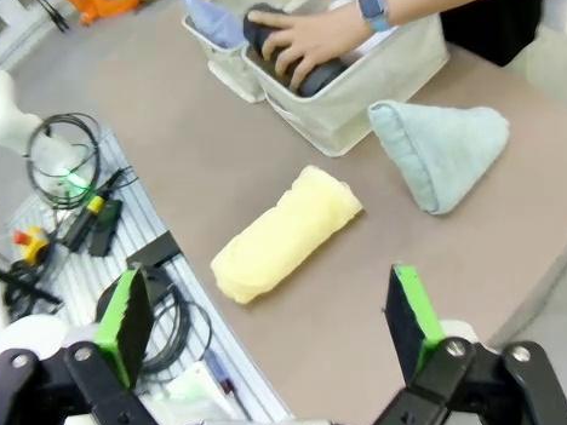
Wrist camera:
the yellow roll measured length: 22.3 centimetres
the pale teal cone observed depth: 50.0 centimetres
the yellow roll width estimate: 8.7 centimetres
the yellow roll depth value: 58.3 centimetres
